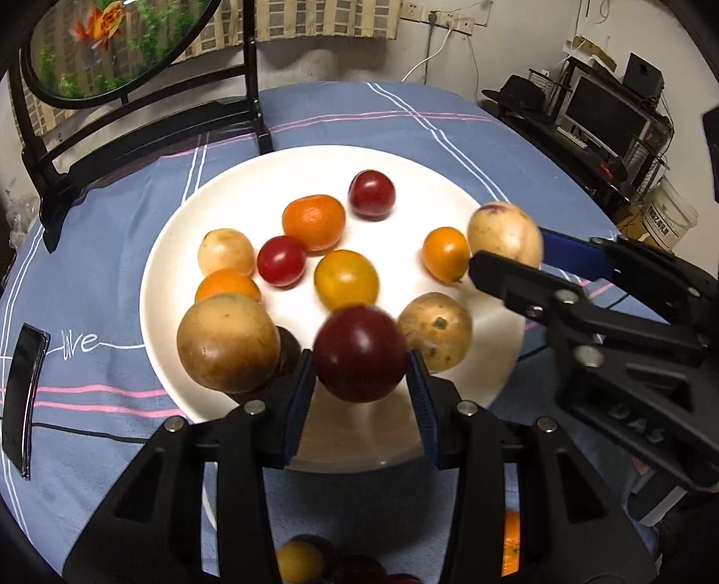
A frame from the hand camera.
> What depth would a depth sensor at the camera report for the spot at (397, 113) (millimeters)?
It's roughly 346 millimetres from the lens.
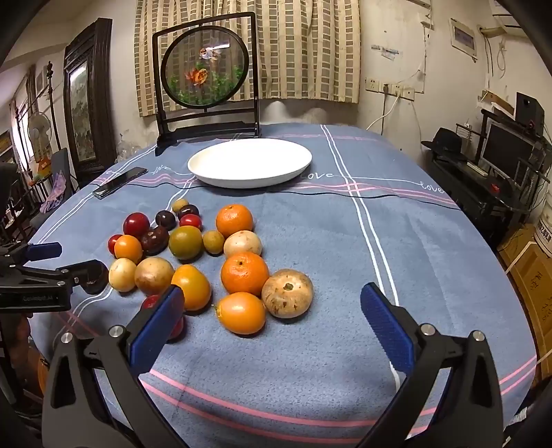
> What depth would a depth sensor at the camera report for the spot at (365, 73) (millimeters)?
It's roughly 934 millimetres from the lens.
